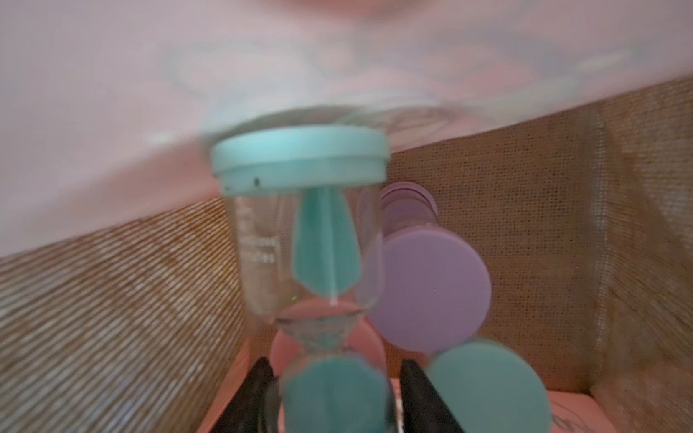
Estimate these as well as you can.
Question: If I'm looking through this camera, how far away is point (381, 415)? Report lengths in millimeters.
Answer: 71

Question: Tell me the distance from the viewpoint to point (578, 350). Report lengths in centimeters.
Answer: 18.5

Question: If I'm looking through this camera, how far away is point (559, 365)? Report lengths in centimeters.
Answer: 18.8

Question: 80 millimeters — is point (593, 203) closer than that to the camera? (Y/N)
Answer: N

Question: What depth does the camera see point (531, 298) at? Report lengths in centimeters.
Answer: 18.7

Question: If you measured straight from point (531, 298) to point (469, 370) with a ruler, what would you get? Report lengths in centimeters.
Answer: 11.5

